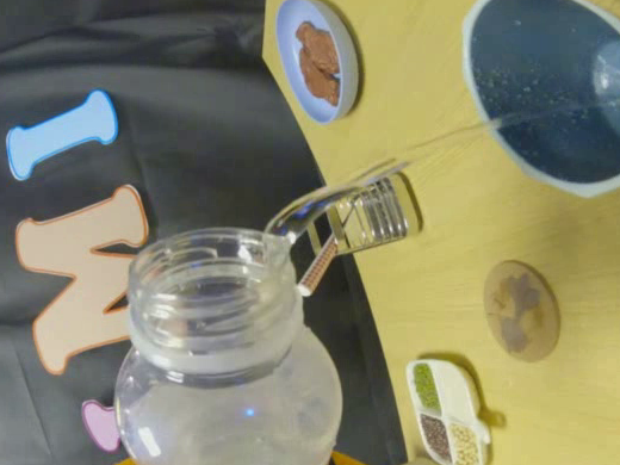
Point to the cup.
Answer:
[569, 90]

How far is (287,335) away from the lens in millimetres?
85

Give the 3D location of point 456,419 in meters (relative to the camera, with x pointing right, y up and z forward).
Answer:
(0.158, -0.205, 0.337)

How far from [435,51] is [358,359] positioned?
1.978ft

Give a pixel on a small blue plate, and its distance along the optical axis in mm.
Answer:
(316, 60), 474 mm

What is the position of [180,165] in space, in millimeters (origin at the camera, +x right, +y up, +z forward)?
(-257, 167, 768)

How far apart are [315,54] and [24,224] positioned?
70.1 centimetres

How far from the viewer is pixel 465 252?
0.336 m

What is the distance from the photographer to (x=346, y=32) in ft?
1.264

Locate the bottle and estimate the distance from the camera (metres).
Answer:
[229, 400], 0.080 metres

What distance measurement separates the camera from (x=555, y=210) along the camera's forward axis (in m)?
0.222

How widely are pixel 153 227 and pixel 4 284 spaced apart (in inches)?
14.55

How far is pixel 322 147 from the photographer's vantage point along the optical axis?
62.4 centimetres

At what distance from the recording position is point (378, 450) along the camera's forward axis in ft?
2.095

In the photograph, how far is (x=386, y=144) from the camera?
0.423 m

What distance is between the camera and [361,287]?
73.0 cm

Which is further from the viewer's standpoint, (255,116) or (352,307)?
(255,116)

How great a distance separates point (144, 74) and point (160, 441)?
0.980 meters

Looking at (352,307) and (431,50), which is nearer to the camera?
(431,50)

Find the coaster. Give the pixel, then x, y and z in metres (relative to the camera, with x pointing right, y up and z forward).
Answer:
(521,310), at (0.167, -0.059, 0.268)

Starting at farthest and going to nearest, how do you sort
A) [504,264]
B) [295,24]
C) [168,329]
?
[295,24], [504,264], [168,329]
